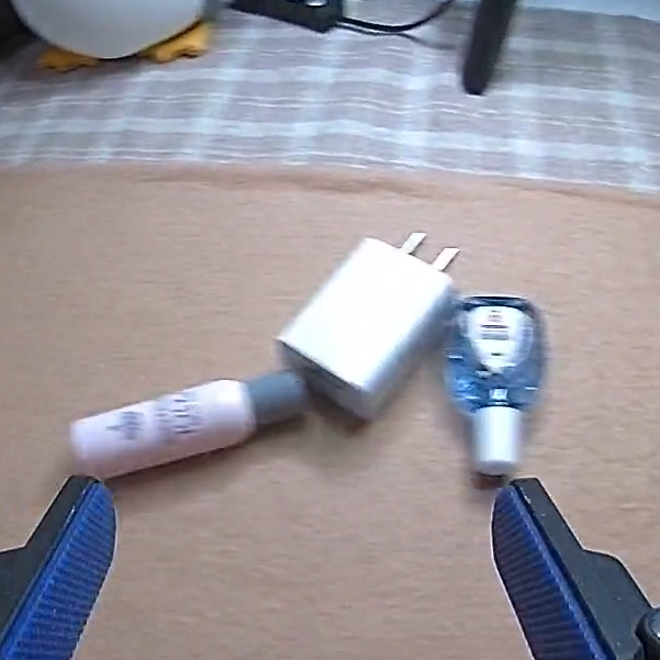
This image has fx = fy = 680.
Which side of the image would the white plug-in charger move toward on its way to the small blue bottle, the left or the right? Right
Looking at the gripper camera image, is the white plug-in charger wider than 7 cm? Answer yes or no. No
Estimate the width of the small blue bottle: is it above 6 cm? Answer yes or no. No
